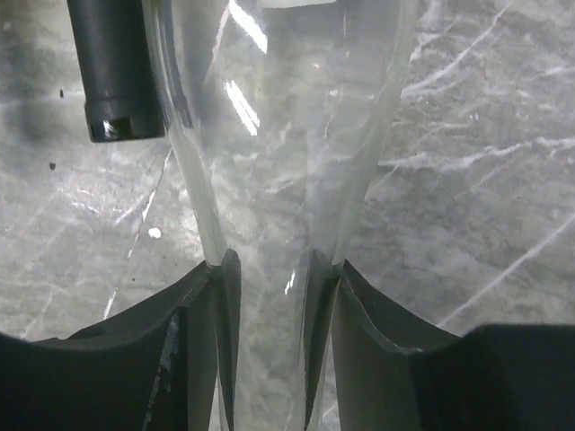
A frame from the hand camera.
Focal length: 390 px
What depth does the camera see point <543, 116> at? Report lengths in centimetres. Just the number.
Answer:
18.6
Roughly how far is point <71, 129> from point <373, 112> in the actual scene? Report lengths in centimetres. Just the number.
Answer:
15.6
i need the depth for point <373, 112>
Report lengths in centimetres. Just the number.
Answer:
18.5
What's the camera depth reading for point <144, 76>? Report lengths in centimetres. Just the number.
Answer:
15.2
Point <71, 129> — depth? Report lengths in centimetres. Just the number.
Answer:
20.5
